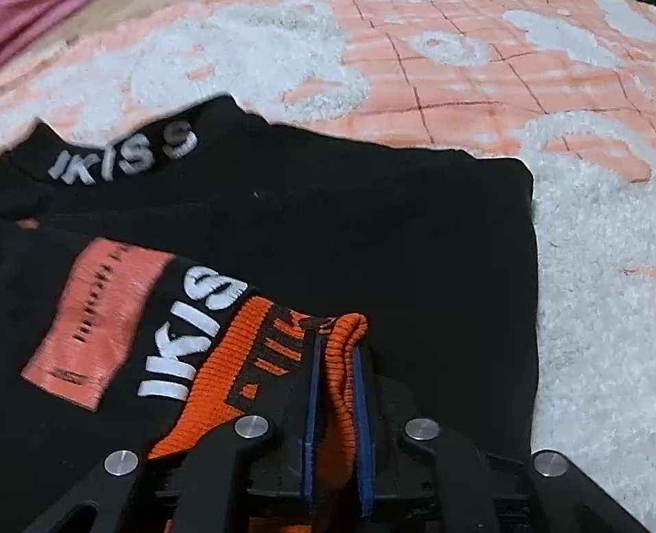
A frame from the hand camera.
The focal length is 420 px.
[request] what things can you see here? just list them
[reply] a folded black garment with printed lettering and a ribbed cuff, a patterned fuzzy blanket, a bit of pink fabric in the corner, and a black gripper.
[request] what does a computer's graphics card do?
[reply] it handles the calculations for drawing images and sends them to the display.
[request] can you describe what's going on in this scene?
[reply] a black gripper is reaching in from the bottom of the view, with its jaws around the knit cuff of a sleeve. the sleeve belongs to a dark top that's been folded and laid on a soft, fluffy blanket.
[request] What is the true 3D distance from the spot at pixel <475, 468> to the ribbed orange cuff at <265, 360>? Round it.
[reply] about 7 centimetres
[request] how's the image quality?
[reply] it's a bit soft and grainy, but bright enough to make out the main things.
